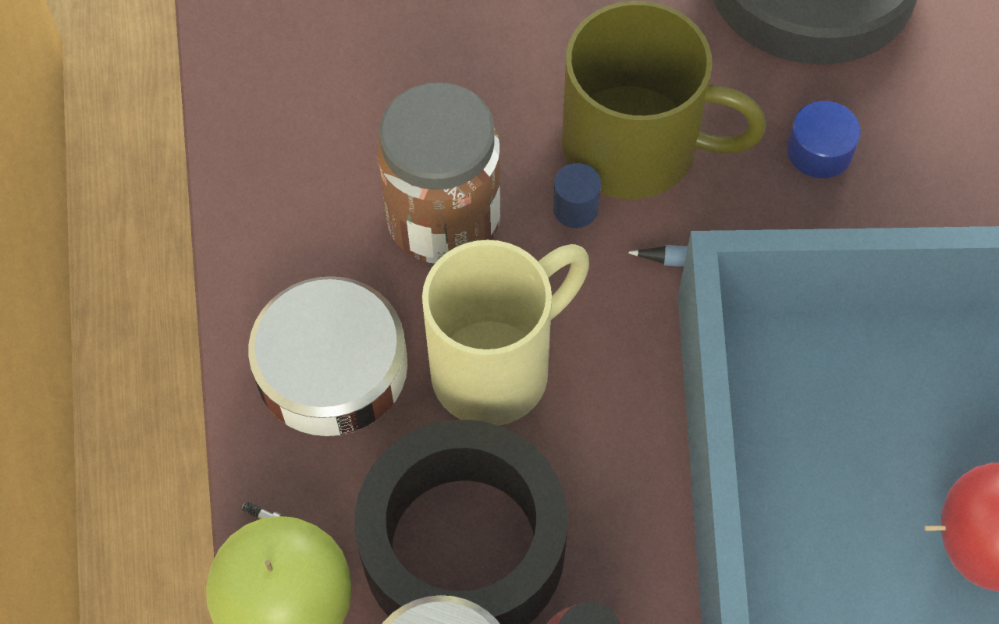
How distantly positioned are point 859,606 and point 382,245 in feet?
1.101

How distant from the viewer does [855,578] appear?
820mm

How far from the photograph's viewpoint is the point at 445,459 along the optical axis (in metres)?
0.818

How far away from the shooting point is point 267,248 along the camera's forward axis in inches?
36.04

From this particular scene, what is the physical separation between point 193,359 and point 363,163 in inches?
32.08

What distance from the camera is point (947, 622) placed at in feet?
2.655

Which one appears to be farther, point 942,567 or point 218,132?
point 218,132

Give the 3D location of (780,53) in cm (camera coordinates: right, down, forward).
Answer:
(17.3, -15.9, 96.5)

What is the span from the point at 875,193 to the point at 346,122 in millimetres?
320

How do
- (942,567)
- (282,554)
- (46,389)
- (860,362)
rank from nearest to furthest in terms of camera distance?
(282,554) → (942,567) → (860,362) → (46,389)

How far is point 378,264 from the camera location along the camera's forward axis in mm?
910

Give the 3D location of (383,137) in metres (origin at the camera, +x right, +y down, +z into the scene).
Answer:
(-0.062, -0.093, 0.835)

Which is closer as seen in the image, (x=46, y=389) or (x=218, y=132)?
(x=218, y=132)

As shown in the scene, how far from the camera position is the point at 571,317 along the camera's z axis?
893mm

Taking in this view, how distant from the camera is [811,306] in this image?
2.902 feet

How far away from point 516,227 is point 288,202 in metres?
0.136

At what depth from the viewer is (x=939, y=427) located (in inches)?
33.79
